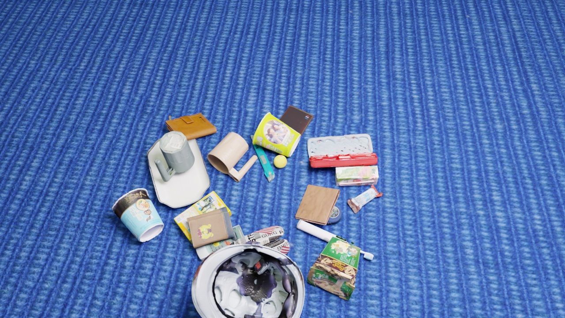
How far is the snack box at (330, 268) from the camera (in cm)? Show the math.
Edges: (348, 242), (326, 290)
True size ≈ 13.6 cm
Apparent size = √((348 - 326)² + (290 - 242)²) = 53 px
Focal length ≈ 410 px
Distance = focal length × true size / apparent size = 410 × 13.6 / 53 = 105.2 cm
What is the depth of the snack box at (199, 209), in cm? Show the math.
Edges: (182, 231), (223, 201)
True size ≈ 14.5 cm
Apparent size = √((223 - 182)² + (231 - 201)²) = 51 px
Distance = focal length × true size / apparent size = 410 × 14.5 / 51 = 116.6 cm
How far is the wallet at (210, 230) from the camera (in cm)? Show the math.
Edges: (190, 232), (231, 220)
True size ≈ 11.7 cm
Apparent size = √((231 - 190)² + (232 - 220)²) = 43 px
Distance = focal length × true size / apparent size = 410 × 11.7 / 43 = 111.6 cm
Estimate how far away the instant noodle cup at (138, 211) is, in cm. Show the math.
Edges: (125, 193), (151, 239)
True size ≈ 14.6 cm
Apparent size = √((151 - 125)² + (239 - 193)²) = 53 px
Distance = focal length × true size / apparent size = 410 × 14.6 / 53 = 112.9 cm
